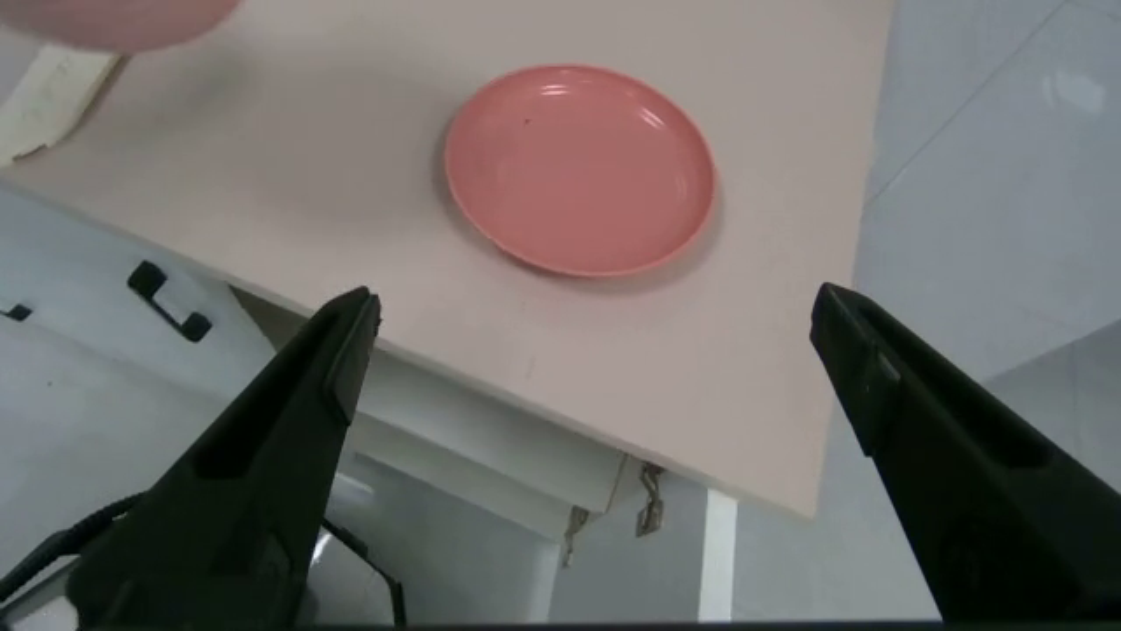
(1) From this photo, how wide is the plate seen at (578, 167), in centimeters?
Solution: 16.6cm
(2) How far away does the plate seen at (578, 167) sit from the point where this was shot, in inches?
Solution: 14.6in
